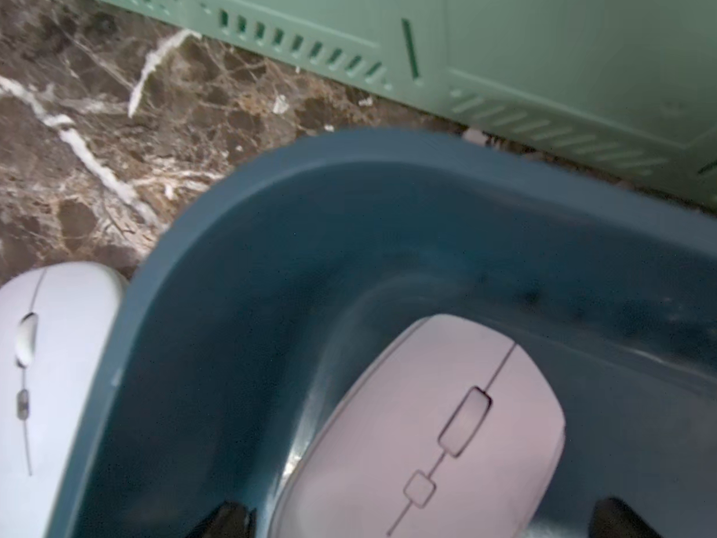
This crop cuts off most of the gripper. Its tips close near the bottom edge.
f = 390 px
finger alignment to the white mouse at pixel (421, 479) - right: 1 mm; up: 5 mm
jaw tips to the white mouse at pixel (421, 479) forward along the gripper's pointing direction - 8 mm
